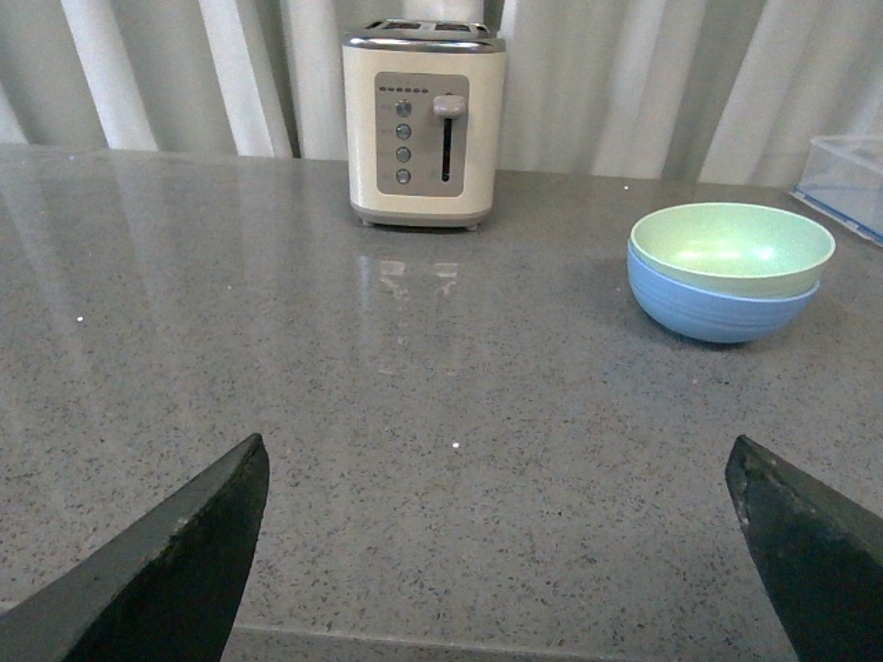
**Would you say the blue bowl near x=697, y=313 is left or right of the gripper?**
right

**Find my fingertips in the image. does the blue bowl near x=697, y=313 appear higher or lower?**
higher

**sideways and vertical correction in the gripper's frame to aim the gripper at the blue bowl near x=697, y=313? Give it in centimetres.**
right 16.8 cm / down 10.4 cm

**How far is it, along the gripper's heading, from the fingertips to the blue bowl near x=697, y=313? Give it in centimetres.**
about 25.8 cm

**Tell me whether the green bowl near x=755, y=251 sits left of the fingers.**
no

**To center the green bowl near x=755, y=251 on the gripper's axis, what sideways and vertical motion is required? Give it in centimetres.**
right 24.9 cm / down 9.3 cm

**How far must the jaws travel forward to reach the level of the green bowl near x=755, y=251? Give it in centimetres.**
about 34.6 cm

